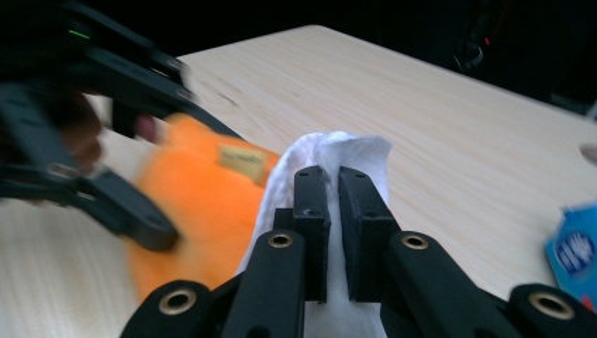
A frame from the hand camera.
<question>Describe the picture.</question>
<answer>A black gripper holds a white cloth or wipe above a light wooden table, with a blurry orange plush item held by another black gripper on the left and part of a blue package on the right.</answer>
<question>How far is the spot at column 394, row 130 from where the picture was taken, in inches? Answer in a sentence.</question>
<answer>I'd estimate 14.4 in.</answer>
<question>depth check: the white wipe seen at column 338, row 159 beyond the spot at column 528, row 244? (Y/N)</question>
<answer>N</answer>
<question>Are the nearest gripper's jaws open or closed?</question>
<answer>They are closed around a piece of white material.</answer>
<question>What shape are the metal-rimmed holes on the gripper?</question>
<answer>Round, like rings</answer>
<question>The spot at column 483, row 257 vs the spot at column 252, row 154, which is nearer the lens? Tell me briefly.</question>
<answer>The spot at column 252, row 154, I think.</answer>
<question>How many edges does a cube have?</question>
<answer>Twelve edges</answer>
